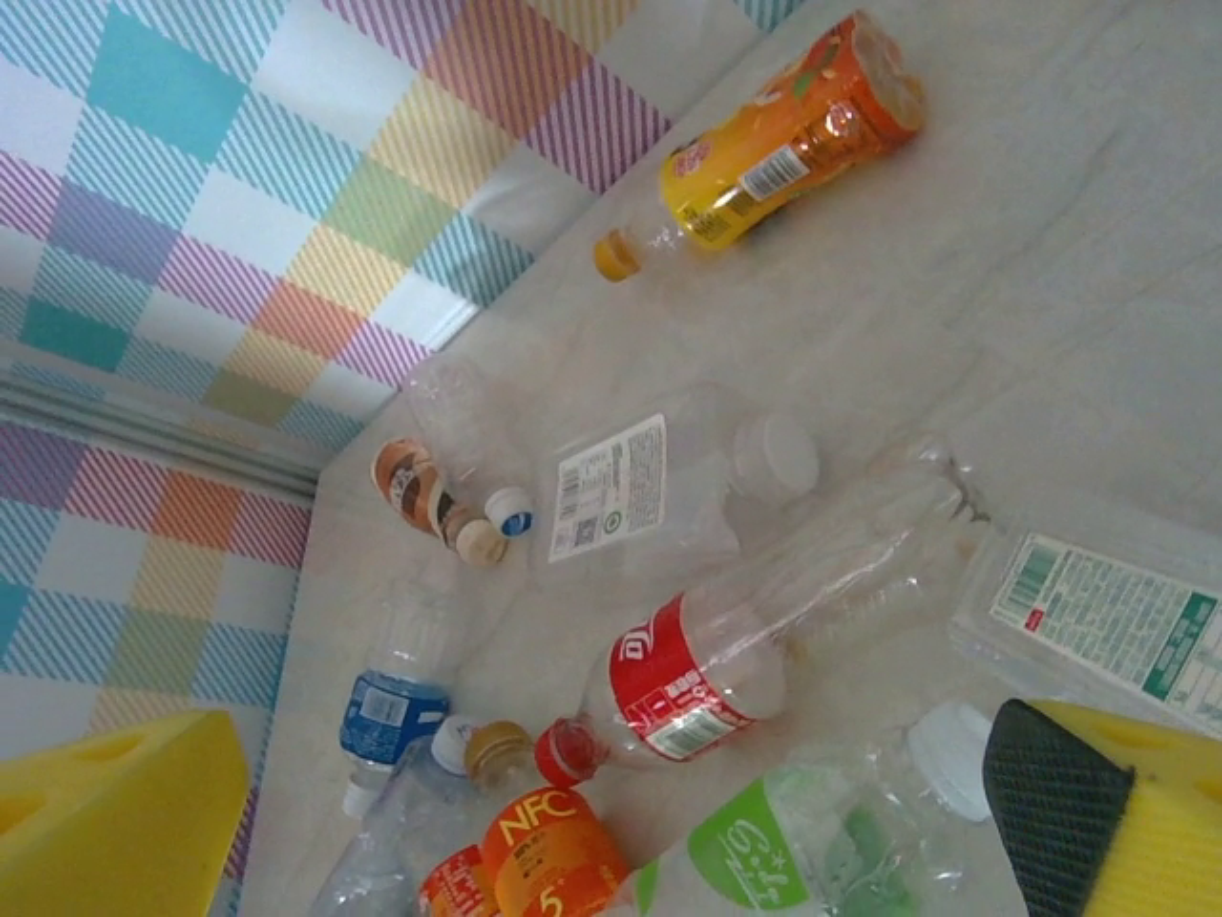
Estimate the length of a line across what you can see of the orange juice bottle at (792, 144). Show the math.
Actual size ≈ 20.0 cm
Endpoints: (620, 280), (900, 60)
Size in pixels = sqrt((900 - 620)^2 + (280 - 60)^2) = 356 px
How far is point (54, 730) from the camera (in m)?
0.733
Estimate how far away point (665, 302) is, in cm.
48.6
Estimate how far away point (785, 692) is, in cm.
30.5
